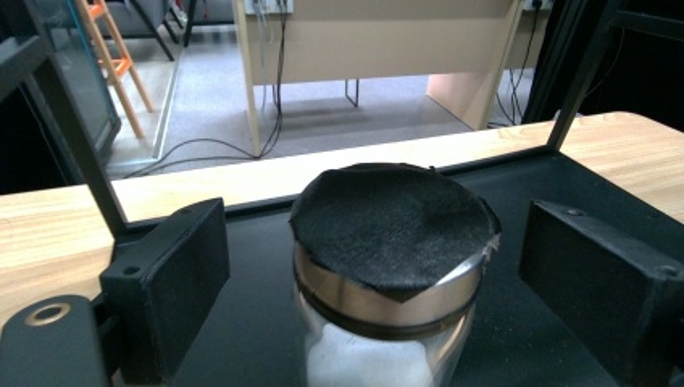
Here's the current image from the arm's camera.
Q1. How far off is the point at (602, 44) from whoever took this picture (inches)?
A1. 11.1 inches.

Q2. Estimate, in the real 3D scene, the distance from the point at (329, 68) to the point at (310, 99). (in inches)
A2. 29.8 inches.

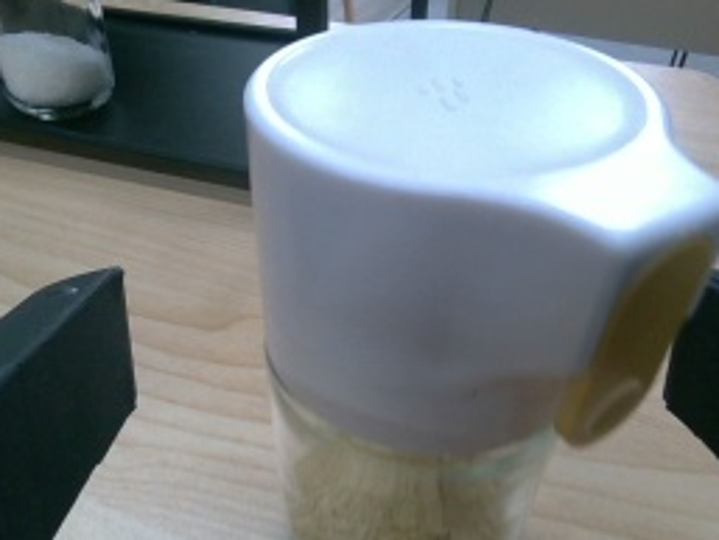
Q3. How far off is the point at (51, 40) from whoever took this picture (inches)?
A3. 11.9 inches.

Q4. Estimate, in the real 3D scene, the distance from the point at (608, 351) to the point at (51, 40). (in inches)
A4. 12.7 inches.

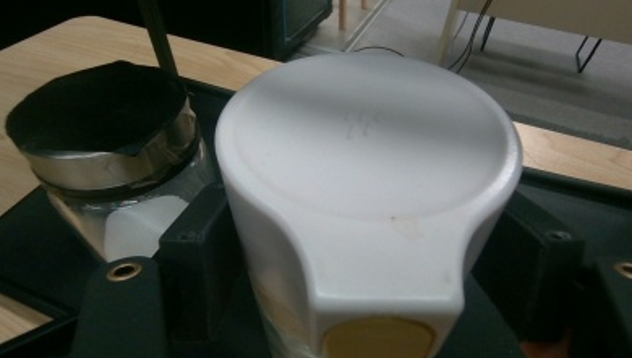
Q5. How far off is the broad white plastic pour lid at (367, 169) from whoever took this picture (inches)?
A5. 2.0 inches.

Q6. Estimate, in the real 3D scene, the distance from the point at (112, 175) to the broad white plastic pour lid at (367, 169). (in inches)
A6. 3.5 inches.

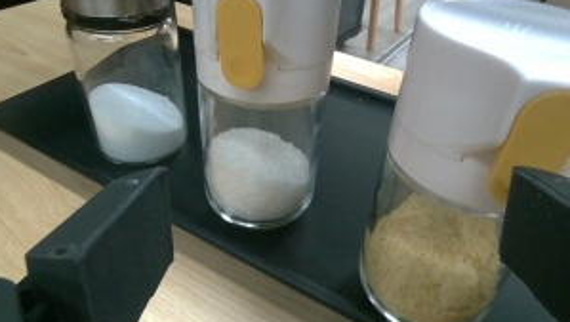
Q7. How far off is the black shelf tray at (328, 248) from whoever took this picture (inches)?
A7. 8.4 inches.

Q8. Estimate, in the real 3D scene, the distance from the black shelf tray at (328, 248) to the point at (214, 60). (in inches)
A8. 4.4 inches.

